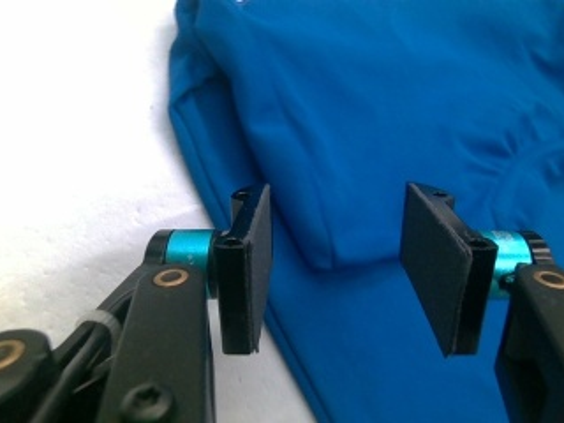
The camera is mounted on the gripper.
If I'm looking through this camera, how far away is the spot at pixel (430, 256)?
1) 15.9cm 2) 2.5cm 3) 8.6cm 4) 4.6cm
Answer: 3
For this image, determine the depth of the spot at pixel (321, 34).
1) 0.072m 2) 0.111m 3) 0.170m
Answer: 3
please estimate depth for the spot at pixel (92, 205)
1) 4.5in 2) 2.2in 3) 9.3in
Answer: 1
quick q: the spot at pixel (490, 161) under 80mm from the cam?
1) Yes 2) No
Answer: 2
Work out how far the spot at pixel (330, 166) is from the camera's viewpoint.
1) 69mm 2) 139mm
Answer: 2
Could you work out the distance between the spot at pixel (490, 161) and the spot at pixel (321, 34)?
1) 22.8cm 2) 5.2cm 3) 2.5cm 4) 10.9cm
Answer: 4
